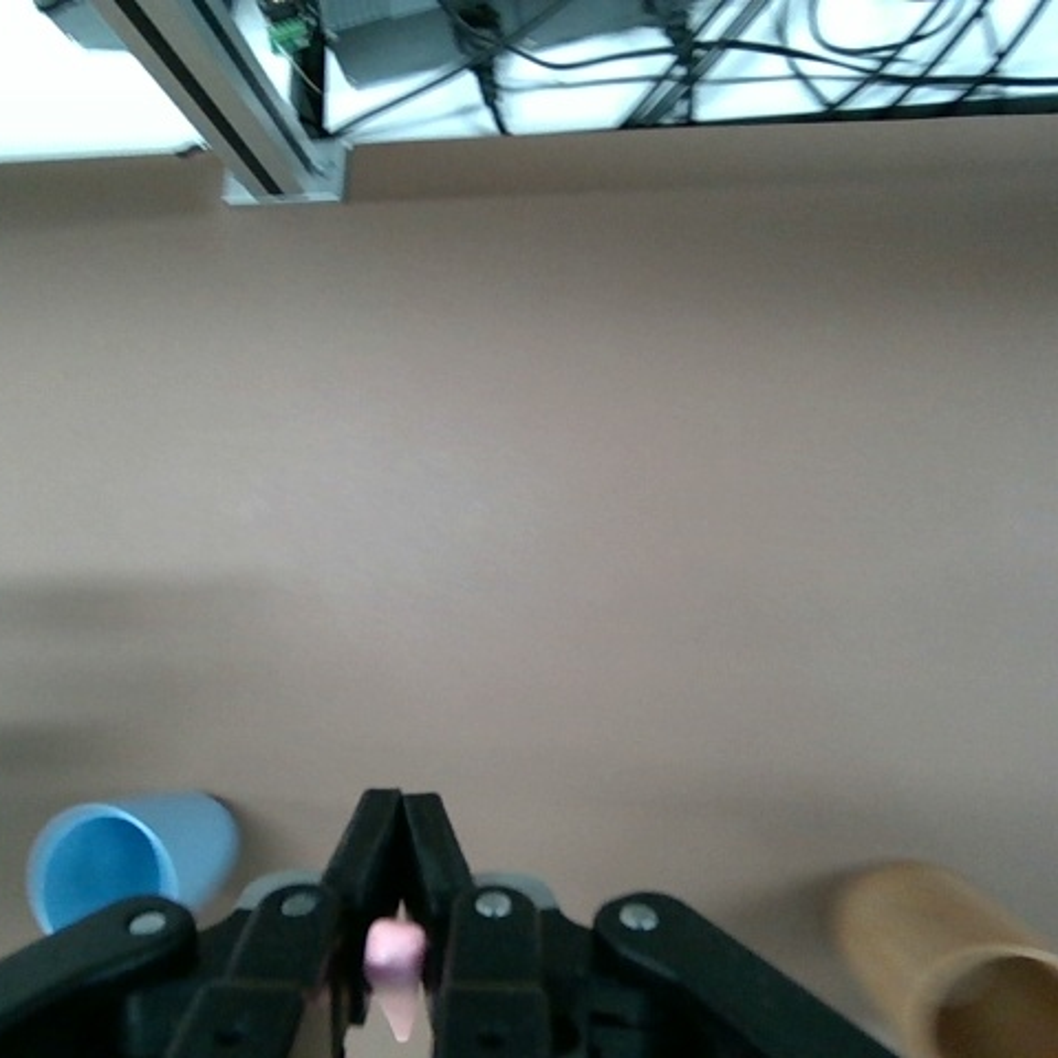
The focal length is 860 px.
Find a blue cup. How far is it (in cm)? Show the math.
Position in the image: (168, 847)
Edge pixels: (27, 874), (239, 843)
Apparent size = √((239 − 27)² + (874 − 843)²) = 214 px
Real size ≈ 11.8 cm
Depth = focal length × real size ÷ apparent size = 860 × 11.8 ÷ 214 = 47.4 cm
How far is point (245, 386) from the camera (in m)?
0.560
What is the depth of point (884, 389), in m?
0.493
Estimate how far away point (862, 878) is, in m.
0.471
